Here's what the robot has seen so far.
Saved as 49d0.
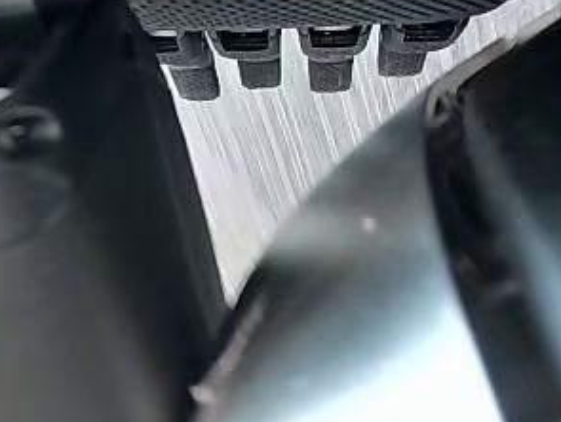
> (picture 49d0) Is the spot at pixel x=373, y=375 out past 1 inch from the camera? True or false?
true
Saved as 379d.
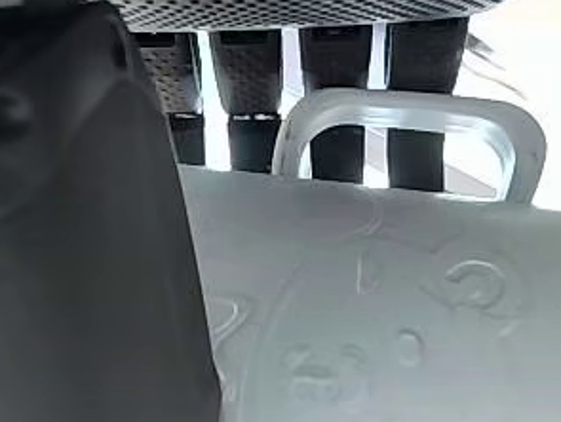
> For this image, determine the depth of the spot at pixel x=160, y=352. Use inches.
2.4 inches
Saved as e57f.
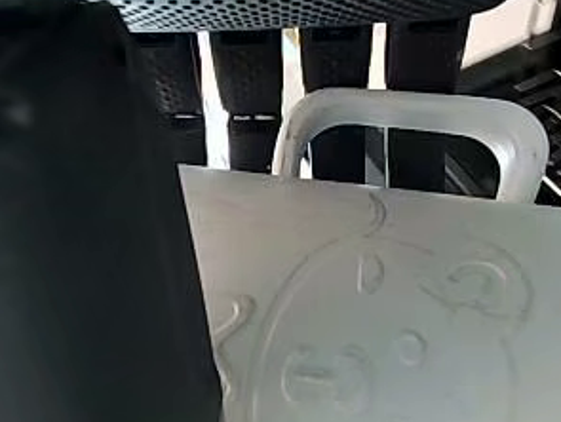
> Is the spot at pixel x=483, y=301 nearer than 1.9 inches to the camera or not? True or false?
false
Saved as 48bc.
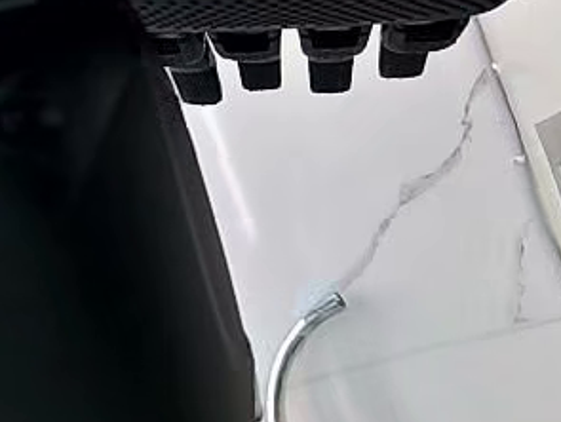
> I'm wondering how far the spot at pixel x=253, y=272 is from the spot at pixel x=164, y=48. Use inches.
20.1 inches
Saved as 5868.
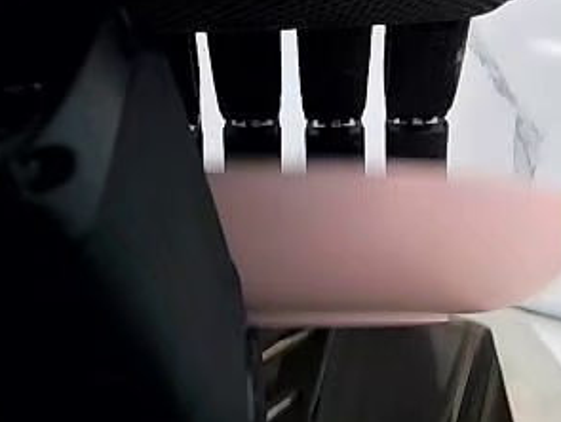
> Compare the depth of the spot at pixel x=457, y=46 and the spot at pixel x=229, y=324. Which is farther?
the spot at pixel x=457, y=46
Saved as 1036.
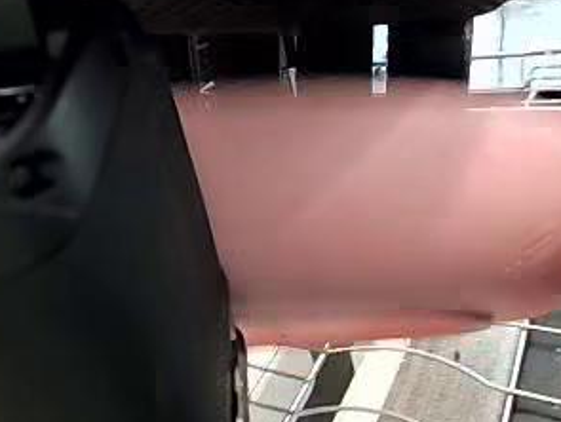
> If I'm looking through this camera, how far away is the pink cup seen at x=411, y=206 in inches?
3.2 inches
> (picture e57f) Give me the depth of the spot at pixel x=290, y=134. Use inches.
4.8 inches
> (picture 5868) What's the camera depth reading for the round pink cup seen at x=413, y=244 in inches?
3.4 inches
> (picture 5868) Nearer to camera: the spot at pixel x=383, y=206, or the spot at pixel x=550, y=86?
the spot at pixel x=383, y=206
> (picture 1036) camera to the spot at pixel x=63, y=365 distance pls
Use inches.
2.3 inches
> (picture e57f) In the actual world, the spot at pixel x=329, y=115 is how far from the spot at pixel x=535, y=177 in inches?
1.7 inches
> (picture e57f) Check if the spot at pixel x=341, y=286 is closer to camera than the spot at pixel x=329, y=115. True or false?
true
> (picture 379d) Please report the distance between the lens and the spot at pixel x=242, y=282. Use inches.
3.4 inches
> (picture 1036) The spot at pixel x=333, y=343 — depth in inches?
3.7 inches
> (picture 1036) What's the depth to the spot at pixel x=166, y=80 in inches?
2.4 inches
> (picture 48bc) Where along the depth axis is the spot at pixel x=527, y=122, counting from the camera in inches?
21.2 inches
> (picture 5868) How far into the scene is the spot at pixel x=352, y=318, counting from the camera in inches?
3.6 inches
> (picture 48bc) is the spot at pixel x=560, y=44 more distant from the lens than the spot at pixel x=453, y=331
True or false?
false
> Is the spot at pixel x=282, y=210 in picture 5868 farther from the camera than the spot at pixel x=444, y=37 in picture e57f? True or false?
false
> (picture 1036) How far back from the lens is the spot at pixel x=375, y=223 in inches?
3.2 inches
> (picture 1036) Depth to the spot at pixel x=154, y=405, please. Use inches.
2.6 inches
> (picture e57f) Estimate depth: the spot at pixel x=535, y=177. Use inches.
4.3 inches
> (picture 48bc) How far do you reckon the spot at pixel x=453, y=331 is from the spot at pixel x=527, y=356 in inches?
2.8 inches
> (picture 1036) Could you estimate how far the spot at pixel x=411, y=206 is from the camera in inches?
3.2 inches
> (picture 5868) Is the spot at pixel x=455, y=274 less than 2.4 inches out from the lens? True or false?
false
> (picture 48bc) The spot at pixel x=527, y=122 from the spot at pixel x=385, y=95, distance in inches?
5.5 inches
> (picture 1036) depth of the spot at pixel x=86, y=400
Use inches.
2.5 inches
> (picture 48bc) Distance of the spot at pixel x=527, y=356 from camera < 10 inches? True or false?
false
